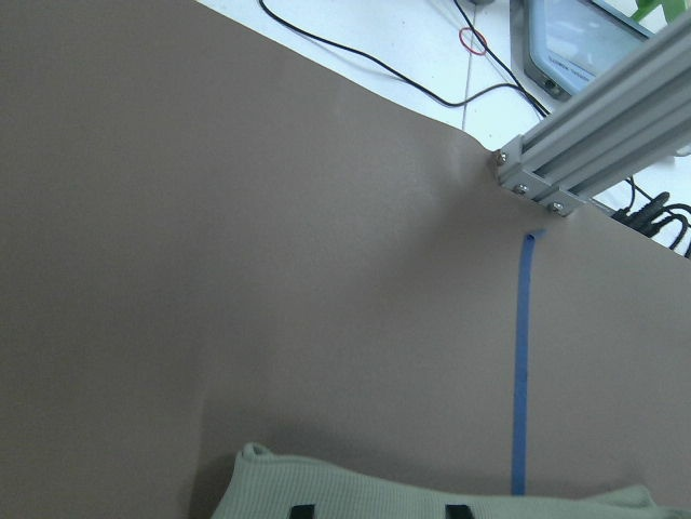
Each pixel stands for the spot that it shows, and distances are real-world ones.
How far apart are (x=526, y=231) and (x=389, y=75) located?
0.828 ft

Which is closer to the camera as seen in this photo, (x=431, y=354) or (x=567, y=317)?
(x=431, y=354)

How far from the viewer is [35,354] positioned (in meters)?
0.200

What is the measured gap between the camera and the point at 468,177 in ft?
1.153

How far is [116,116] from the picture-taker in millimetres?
254

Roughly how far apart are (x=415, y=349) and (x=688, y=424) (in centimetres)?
23.2

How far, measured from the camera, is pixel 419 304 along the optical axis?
0.293 metres

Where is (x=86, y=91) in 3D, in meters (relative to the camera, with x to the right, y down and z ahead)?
(-0.130, -0.086, 0.252)

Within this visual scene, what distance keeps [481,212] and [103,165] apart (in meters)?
0.233

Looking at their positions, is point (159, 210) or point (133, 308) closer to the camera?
point (133, 308)

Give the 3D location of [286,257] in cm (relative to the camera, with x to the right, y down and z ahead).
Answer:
(-3.1, -0.2, 26.6)

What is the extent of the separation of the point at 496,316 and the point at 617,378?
0.345 feet

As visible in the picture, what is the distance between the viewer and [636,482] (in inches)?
12.40

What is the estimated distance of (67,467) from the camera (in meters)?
0.190

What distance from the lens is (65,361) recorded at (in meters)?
0.203

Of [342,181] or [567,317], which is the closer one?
[342,181]

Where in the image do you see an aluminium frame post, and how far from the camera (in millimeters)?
(594, 140), 306 millimeters

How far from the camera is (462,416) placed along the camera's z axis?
27.7cm
